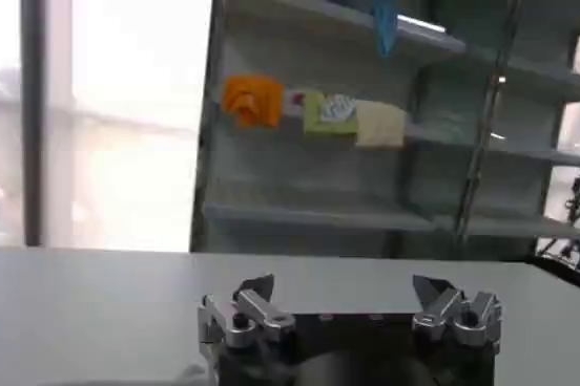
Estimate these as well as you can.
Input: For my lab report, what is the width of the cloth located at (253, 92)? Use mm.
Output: About 183 millimeters
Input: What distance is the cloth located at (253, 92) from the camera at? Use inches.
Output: About 42.6 inches
